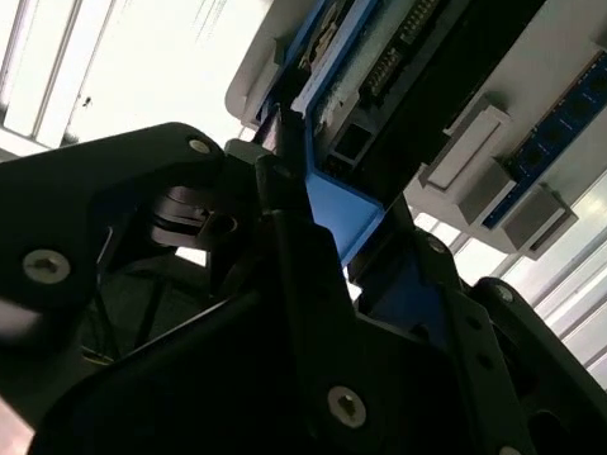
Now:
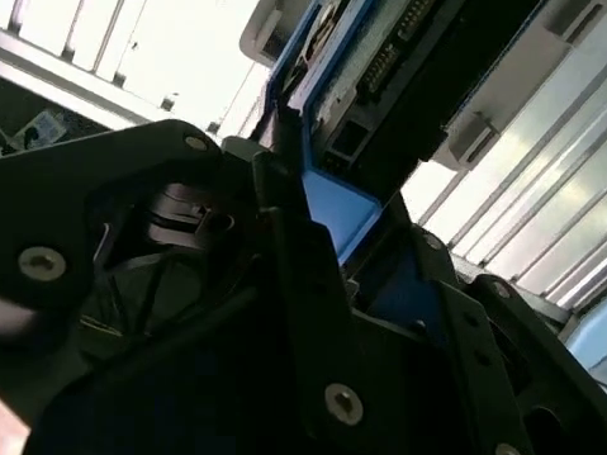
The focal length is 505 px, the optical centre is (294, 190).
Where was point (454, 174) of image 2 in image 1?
[504, 254]
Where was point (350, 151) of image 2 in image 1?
moved
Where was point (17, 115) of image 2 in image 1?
hidden
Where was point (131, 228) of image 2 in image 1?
on the gripper
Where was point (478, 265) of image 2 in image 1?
hidden
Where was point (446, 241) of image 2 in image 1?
hidden
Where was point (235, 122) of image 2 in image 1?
hidden
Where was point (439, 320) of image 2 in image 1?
on the gripper
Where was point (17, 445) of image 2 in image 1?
on the gripper
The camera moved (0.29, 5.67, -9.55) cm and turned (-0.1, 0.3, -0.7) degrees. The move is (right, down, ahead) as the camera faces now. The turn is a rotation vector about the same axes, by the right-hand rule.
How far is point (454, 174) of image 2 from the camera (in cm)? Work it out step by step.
Same point in image 1: (504, 254)
Lens distortion: small
Without the rotation = (504, 254) rotated by (0.1, -0.3, 0.7) degrees = (500, 256)
Parallax in y = 256 - 174 = 82 px
Pixels from centre = 256 - 190 = 66 px
Depth = (focal length * move down - pixels from centre * move ahead) / parallax = (505 * 5.67 - 66 * (-9.55)) / 82 = (2863.35 - (-630.3)) / 82 = 3493.65 / 82 = 42.6 cm
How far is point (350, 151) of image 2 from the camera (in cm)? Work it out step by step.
Same point in image 1: it moved, so can't triangulate
Depth by eye: about 11.7 cm
